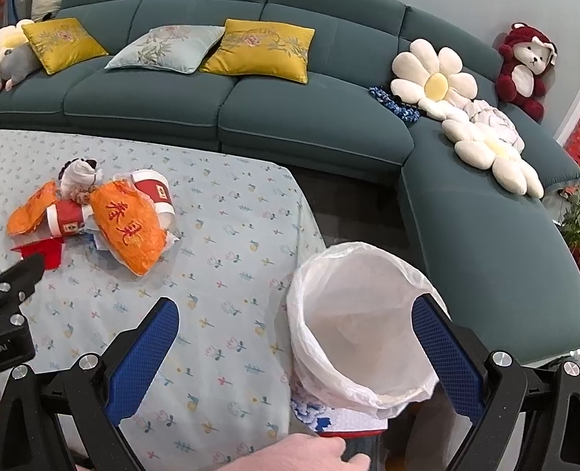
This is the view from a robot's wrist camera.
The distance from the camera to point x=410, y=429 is 26.3 inches.
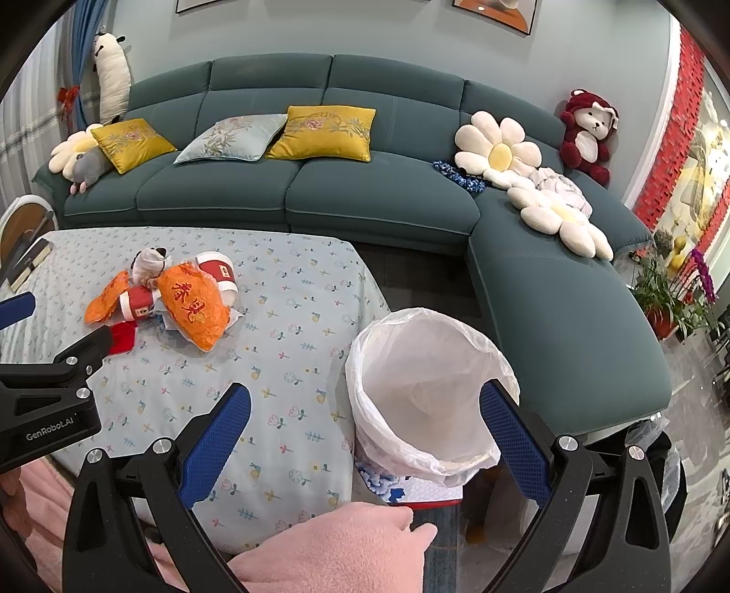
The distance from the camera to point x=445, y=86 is 44.3 inches.
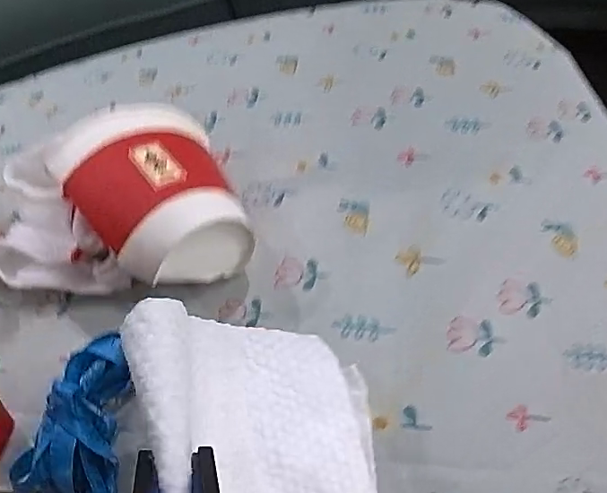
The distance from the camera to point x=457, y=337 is 8.5 inches.
